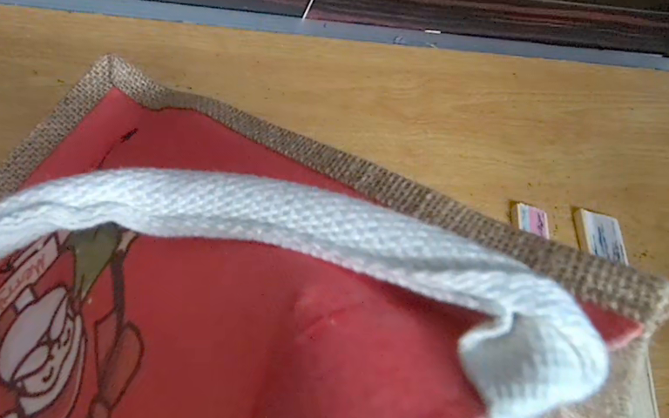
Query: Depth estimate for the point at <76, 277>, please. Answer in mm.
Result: 143 mm
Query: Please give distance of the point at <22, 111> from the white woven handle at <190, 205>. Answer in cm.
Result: 32.8 cm
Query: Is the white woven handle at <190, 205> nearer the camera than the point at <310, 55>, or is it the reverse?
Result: the white woven handle at <190, 205>
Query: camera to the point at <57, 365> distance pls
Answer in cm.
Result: 13.3 cm
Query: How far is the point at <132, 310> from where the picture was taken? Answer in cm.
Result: 13.2 cm
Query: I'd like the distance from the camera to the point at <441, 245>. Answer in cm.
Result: 10.6 cm
